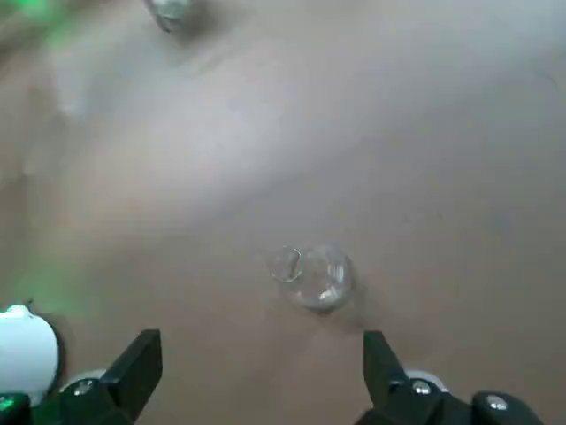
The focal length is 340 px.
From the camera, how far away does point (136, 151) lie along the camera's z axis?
0.607m

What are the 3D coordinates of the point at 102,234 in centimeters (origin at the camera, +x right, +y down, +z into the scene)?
(-31.4, 3.5, 58.7)

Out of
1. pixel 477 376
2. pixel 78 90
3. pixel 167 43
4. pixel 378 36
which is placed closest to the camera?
pixel 477 376

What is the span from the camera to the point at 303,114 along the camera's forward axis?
0.524m

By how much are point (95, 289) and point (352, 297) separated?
419mm

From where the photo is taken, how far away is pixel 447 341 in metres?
0.397

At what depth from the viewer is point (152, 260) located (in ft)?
1.786

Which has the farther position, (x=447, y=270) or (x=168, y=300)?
(x=168, y=300)

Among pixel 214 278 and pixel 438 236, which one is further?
pixel 214 278

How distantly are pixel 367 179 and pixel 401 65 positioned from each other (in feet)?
0.584

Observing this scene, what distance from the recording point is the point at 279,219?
0.496 metres

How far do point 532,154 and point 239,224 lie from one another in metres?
0.395

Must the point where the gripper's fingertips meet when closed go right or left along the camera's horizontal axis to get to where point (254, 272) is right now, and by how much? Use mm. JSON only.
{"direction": "left", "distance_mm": 34}

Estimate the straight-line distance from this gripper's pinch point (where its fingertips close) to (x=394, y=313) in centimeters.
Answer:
31.0

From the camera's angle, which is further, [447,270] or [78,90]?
[78,90]

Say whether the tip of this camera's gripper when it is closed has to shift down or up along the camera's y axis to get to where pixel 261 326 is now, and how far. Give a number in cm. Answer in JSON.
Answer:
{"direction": "down", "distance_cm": 9.9}

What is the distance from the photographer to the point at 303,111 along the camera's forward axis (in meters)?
0.525

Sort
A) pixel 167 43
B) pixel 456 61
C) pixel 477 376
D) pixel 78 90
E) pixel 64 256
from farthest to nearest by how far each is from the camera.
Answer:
pixel 78 90, pixel 167 43, pixel 64 256, pixel 456 61, pixel 477 376

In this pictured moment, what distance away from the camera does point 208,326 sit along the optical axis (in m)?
0.490

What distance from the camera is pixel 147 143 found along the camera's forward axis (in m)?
0.604

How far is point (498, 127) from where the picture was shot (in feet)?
1.429

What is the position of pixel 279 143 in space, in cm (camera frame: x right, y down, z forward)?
(-0.7, -10.7, 52.5)

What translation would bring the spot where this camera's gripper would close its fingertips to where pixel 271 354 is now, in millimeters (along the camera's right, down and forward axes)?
(-9, 132, 298)

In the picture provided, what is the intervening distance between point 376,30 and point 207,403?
23.42 inches

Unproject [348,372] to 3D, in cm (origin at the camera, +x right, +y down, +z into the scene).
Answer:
(7.9, 19.6, 42.1)

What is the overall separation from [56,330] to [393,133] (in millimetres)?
625

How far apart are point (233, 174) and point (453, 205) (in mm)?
315
